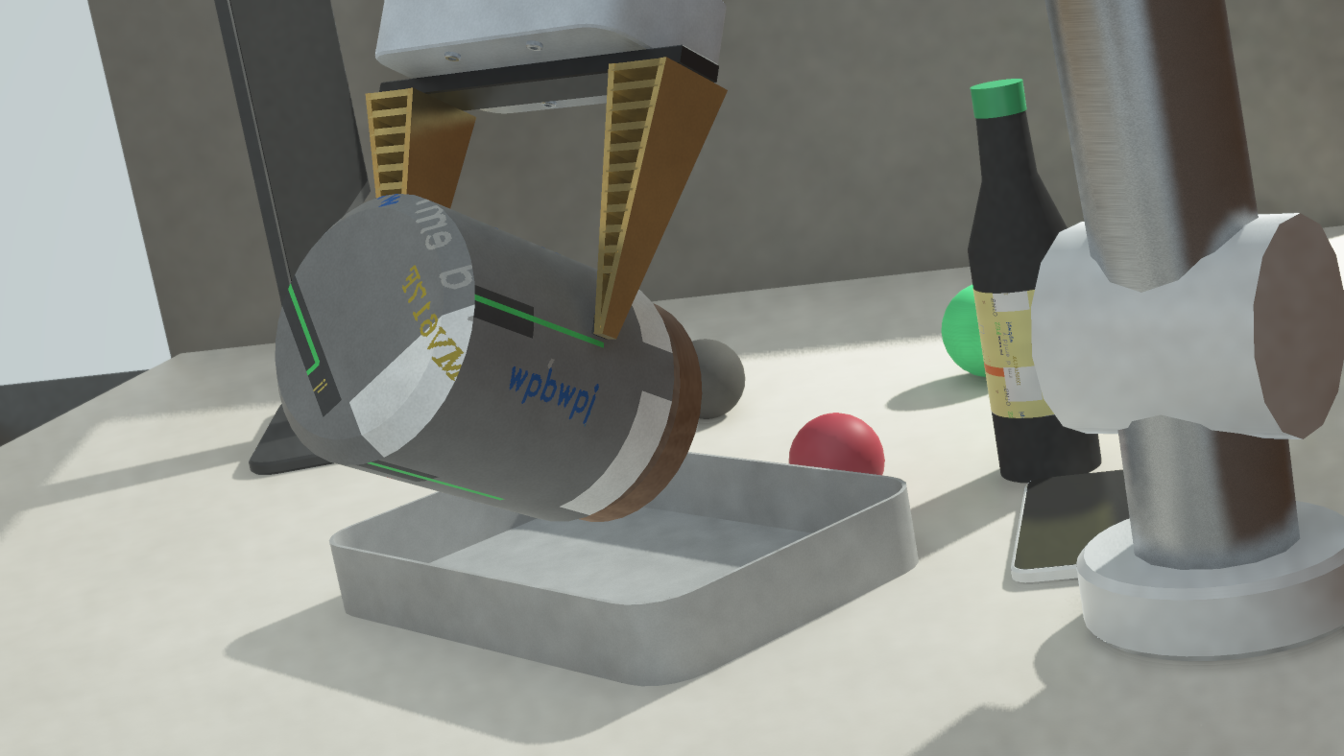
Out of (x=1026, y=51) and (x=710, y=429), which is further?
(x=1026, y=51)

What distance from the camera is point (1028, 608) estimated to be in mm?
1103

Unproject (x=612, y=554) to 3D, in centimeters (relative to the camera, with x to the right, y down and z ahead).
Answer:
(-3.5, 10.3, 130.1)

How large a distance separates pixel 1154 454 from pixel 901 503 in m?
0.200

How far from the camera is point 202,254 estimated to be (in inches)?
85.22

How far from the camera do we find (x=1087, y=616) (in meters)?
1.050

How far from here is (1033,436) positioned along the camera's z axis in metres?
1.292

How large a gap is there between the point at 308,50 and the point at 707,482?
60.4 cm

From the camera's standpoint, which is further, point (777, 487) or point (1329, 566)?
point (777, 487)

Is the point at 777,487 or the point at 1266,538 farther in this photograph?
the point at 777,487

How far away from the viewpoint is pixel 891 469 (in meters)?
1.379

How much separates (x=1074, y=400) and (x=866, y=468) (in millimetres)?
285

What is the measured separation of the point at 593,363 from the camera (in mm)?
644

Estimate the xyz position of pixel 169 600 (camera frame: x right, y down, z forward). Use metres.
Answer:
(-0.311, 0.138, 1.380)

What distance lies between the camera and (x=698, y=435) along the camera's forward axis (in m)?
1.543

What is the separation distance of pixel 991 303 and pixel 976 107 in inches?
4.43

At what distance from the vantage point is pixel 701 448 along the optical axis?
59.32 inches
